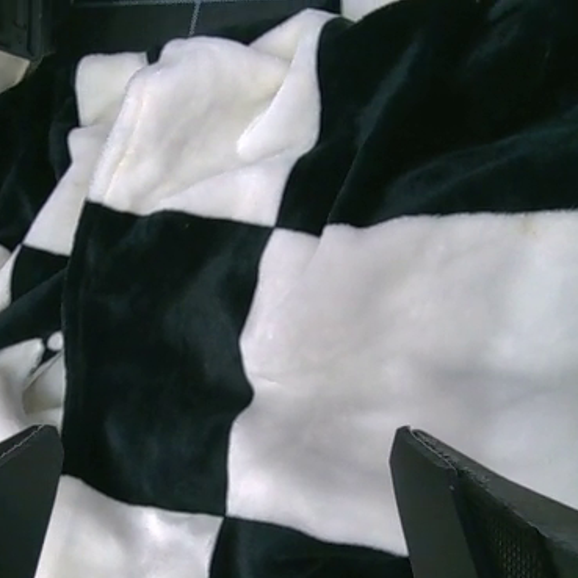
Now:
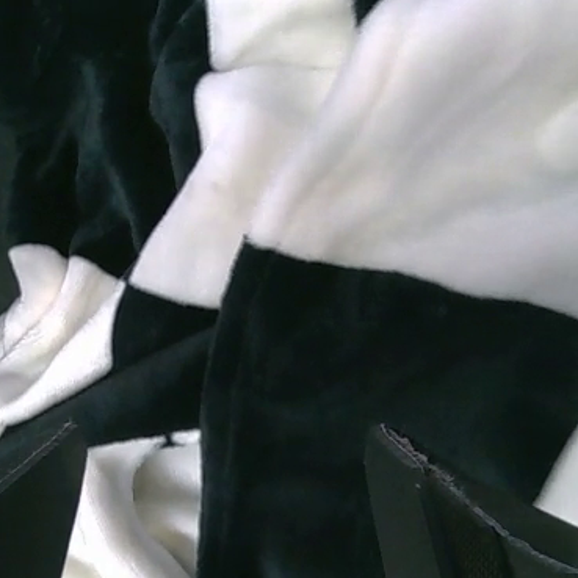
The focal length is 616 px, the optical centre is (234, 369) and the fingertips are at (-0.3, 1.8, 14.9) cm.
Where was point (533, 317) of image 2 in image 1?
[232, 226]
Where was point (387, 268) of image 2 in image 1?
[160, 209]
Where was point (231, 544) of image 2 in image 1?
[84, 412]
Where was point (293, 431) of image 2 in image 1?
[117, 317]
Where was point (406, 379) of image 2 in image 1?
[175, 272]
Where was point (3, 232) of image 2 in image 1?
out of view
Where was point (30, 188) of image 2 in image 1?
out of view
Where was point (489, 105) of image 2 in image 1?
[200, 121]
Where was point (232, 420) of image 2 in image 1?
[80, 312]
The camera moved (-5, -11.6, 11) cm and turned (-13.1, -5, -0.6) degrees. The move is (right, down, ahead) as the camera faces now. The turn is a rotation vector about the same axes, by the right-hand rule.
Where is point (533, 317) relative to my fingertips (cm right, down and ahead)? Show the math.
In image 1: (232, 226)
Lens distortion: small
With the camera's turn undone = (232, 226) rotated by (13.1, 5, 0.6) degrees = (291, 66)
Shift in y = 66 − 317 = -251 px
Pixels from centre = 66 − 369 = -303 px
Depth = (focal length × move down − pixels from centre × move ahead) ÷ shift = (616 × (-11.6) − (-303) × 11) ÷ (-251) = (-7145.6 − (-3333)) ÷ (-251) = -3812.6 ÷ (-251) = 15.2 cm
Right of the camera = (x − centre x) × depth ÷ focal length = (533 − 234) × 15.2 ÷ 616 = 7.4 cm
Down from the camera = (y − centre y) × depth ÷ focal length = (317 − 369) × 15.2 ÷ 616 = -1.3 cm
From the fingertips = (right, down, depth) − fingertips = (7.4, -1.3, 15.2) − (-0.3, 1.8, 14.9) = (7.7, -3.1, 0.3) cm
Is that point where the fingertips would close? no
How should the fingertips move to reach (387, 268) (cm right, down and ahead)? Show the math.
In image 1: (160, 209)
Lens distortion: small
With the camera's turn undone = (160, 209) rotated by (13.1, 5, 0.6) degrees = (213, 47)
Shift in y = 47 − 268 = -221 px
Pixels from centre = 47 − 369 = -322 px
Depth = (focal length × move down − pixels from centre × move ahead) ÷ shift = (616 × (-11.6) − (-322) × 11) ÷ (-221) = (-7145.6 − (-3542)) ÷ (-221) = -3603.6 ÷ (-221) = 16.3 cm
Right of the camera = (x − centre x) × depth ÷ focal length = (387 − 234) × 16.3 ÷ 616 = 4.0 cm
Down from the camera = (y − centre y) × depth ÷ focal length = (268 − 369) × 16.3 ÷ 616 = -2.7 cm
From the fingertips = (right, down, depth) − fingertips = (4.0, -2.7, 16.3) − (-0.3, 1.8, 14.9) = (4.3, -4.5, 1.4) cm
Is that point where the fingertips would close? no
